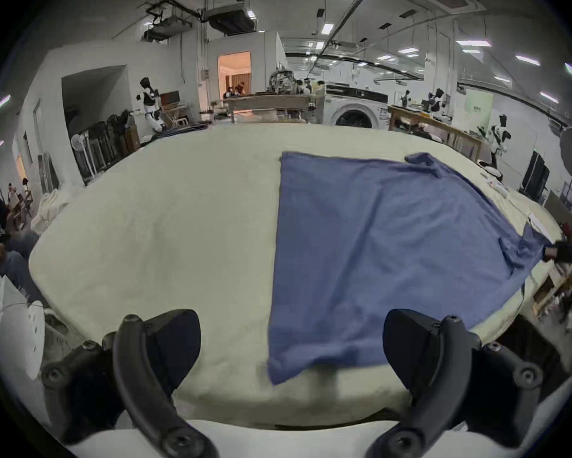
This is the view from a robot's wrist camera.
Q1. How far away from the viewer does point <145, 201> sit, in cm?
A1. 30.9

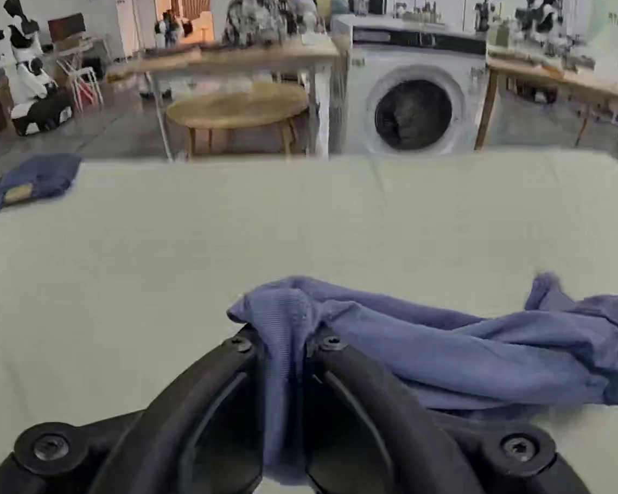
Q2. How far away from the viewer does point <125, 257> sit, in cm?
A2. 44.2

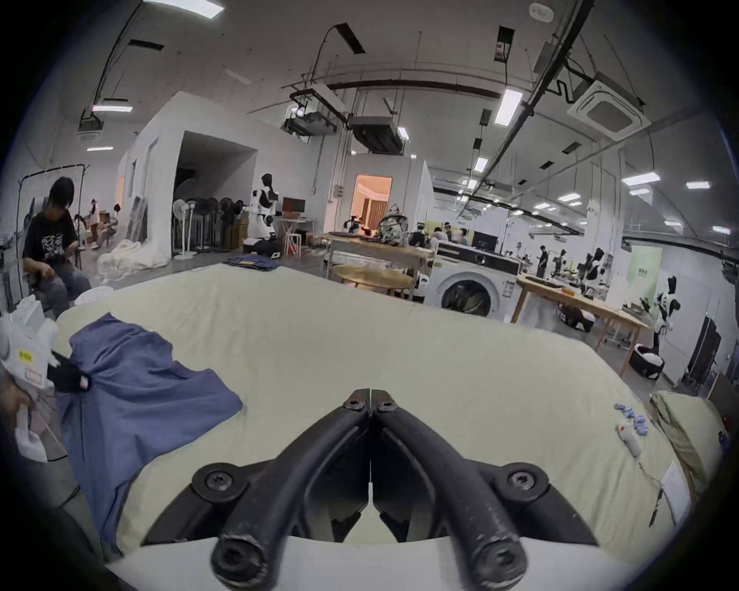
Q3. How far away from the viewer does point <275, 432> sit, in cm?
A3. 27.2

